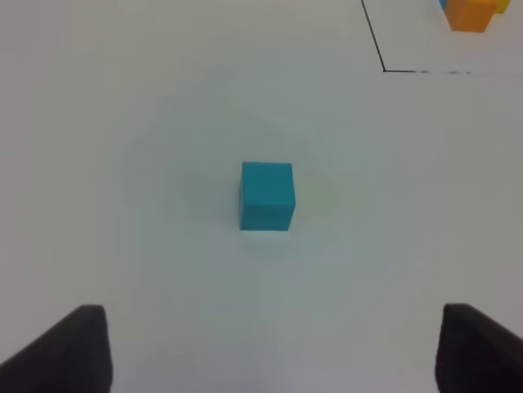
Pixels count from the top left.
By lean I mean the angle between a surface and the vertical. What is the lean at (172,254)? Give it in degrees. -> 90
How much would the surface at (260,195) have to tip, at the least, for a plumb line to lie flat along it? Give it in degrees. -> 89
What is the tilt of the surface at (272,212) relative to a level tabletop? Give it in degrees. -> 88
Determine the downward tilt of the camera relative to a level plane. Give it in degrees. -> 55
